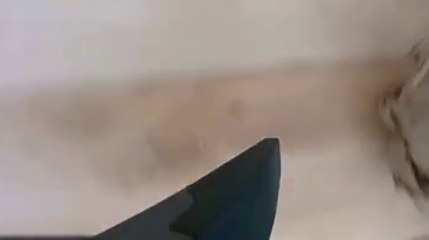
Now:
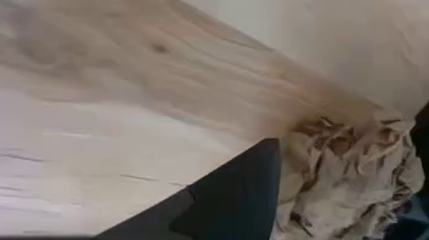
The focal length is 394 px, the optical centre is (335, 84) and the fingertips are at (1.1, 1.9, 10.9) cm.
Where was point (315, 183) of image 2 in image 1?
[404, 135]
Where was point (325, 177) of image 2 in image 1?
[404, 125]
